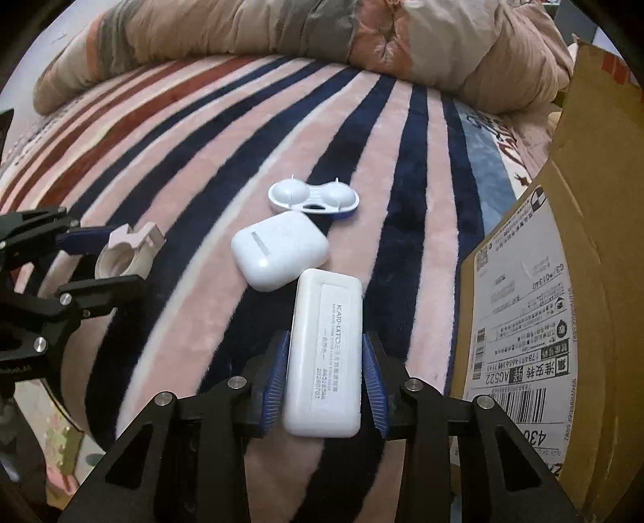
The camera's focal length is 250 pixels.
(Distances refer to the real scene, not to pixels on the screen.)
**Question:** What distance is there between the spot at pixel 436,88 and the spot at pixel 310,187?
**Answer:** 480 mm

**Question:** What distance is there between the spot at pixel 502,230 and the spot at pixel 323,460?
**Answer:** 153 mm

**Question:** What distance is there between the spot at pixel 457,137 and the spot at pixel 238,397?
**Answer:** 378 mm

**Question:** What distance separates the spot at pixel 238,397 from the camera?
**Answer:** 72 mm

